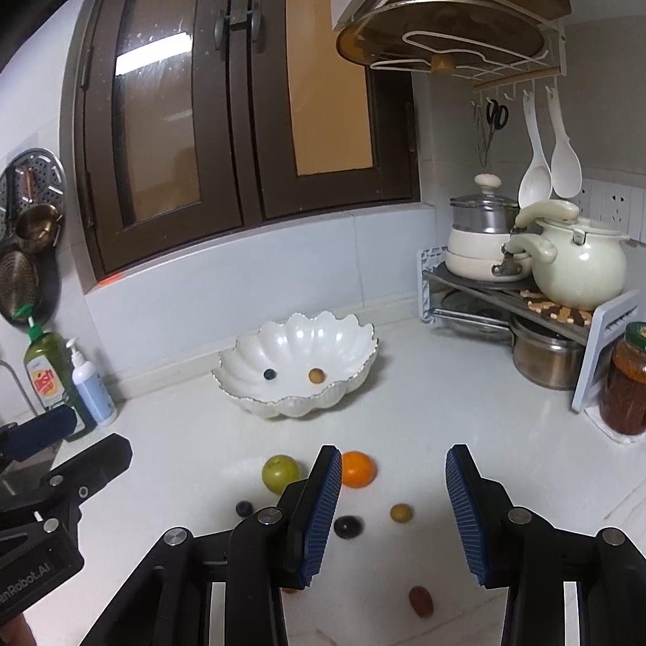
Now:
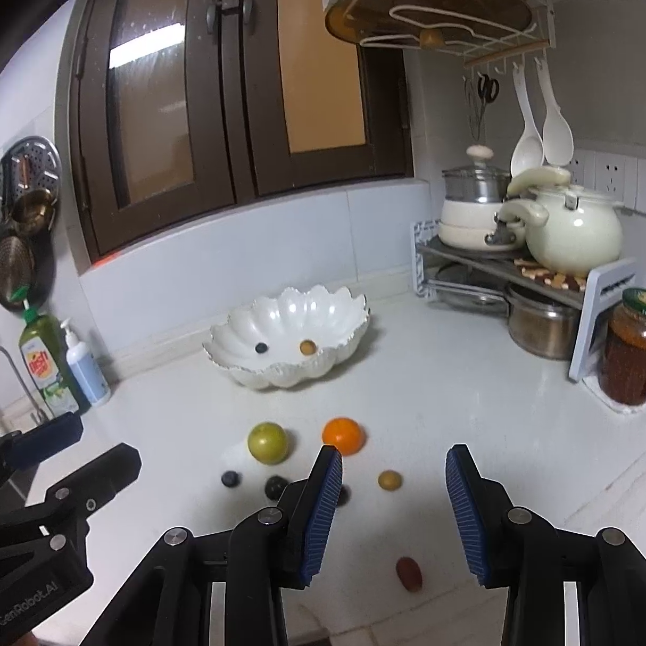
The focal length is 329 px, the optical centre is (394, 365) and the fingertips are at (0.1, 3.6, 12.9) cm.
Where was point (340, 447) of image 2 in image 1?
[353, 481]
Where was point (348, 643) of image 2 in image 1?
out of view
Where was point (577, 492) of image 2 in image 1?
[578, 518]
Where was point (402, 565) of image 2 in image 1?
[414, 593]
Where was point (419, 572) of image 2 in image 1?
[430, 600]
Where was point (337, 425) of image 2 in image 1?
[349, 459]
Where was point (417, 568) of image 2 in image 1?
[428, 596]
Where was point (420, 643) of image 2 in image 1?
out of view
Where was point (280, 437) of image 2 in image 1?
[293, 470]
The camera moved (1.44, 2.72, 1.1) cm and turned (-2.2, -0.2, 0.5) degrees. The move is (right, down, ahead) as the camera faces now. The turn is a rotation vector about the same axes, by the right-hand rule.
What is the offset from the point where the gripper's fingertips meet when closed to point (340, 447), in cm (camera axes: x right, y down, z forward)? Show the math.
Same point in image 1: (353, 481)
Lens distortion: too large to triangulate
Depth ~ 34.5 cm
Right of the camera ~ -5.8 cm
Down from the camera ~ 8.9 cm
Offset = (right, down, depth) - fingertips = (-5.8, 8.9, 34.5) - (0.1, 3.6, 12.9) = (-5.9, 5.3, 21.6) cm
If I closed now, would that point be between the fingertips? no
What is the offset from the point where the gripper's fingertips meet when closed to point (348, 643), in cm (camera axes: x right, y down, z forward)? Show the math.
Same point in image 1: out of view, so can't triangulate
Depth ~ 18.7 cm
Right of the camera ~ -3.6 cm
Down from the camera ~ 21.8 cm
Offset = (right, down, depth) - fingertips = (-3.6, 21.8, 18.7) - (0.1, 3.6, 12.9) = (-3.7, 18.2, 5.8) cm
If I closed now, would that point be between the fingertips? no
